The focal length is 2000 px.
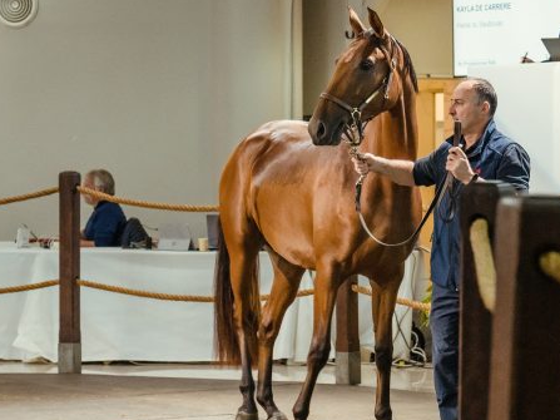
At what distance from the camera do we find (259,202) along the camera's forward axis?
9.24 metres

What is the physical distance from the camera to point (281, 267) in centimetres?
945

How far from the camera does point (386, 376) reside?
8.40m

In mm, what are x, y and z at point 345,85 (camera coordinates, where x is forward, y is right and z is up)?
(7867, 256, 487)

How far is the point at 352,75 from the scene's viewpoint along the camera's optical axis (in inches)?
310

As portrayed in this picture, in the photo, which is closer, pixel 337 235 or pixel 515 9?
pixel 337 235

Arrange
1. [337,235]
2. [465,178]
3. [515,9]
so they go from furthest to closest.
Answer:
[515,9] → [337,235] → [465,178]

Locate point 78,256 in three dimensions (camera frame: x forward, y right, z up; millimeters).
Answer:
(12093, -1217, -280)

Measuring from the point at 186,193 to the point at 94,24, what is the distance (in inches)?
71.1

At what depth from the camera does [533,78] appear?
430 inches

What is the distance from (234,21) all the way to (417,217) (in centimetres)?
1056

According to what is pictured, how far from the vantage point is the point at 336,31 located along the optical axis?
1978cm

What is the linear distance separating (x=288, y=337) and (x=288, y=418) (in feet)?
10.2

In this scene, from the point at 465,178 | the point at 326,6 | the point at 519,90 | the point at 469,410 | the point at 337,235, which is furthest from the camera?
the point at 326,6

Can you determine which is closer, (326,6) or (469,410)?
(469,410)

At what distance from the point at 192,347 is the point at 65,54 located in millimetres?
6552

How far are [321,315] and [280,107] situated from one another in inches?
421

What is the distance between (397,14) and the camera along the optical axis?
20359 millimetres

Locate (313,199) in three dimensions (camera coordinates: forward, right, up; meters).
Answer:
(8.43, 0.14, 0.04)

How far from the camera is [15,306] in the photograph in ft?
43.0

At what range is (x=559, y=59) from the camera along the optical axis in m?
11.0

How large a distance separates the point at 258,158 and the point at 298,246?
0.76 m

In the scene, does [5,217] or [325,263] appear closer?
[325,263]
